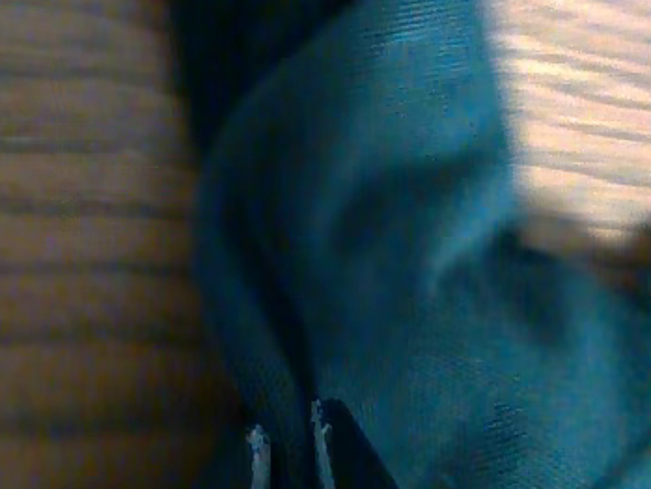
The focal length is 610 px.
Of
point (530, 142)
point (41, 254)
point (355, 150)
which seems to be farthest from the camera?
point (530, 142)

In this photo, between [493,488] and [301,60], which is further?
[493,488]

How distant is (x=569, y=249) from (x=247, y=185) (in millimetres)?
93

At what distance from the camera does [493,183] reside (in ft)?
0.452

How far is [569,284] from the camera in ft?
0.495

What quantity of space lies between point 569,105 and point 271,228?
0.087m

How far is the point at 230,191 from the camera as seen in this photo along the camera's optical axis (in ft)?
0.357

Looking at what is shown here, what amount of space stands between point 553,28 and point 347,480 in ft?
0.399

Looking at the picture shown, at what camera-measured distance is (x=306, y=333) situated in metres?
0.119

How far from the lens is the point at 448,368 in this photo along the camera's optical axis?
5.15 inches

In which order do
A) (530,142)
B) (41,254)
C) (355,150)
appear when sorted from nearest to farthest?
(41,254) < (355,150) < (530,142)

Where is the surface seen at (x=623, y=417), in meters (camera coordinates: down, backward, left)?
(0.042, -0.154, -0.073)

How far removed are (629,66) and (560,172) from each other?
0.120 ft

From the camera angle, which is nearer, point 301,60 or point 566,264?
point 301,60

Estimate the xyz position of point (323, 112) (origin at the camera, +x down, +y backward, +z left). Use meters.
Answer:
(-0.025, -0.114, 0.000)

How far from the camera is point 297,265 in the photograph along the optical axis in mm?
117

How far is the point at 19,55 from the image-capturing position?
91 mm

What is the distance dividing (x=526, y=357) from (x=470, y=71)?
6.4cm

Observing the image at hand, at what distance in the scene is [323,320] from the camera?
0.120 meters

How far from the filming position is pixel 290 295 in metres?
0.117

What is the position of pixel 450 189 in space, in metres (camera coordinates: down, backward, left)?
(-0.012, -0.131, -0.027)

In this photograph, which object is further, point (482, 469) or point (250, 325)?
point (482, 469)
